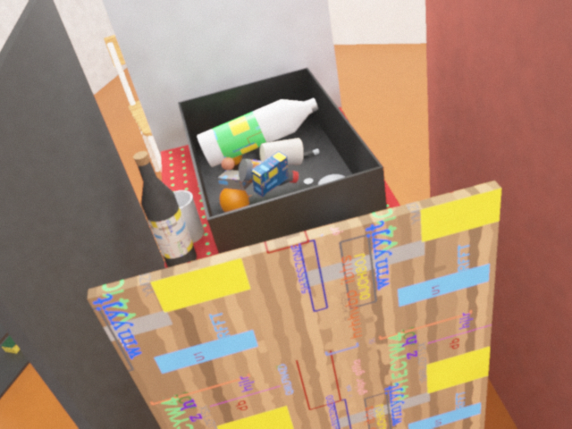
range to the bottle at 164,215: 1.3 m
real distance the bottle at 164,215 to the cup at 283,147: 0.3 m
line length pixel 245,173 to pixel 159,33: 0.6 m
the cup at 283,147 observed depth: 1.4 m
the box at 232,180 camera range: 1.4 m
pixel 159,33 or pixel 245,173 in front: Pixel 245,173
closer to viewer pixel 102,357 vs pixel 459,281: Pixel 459,281
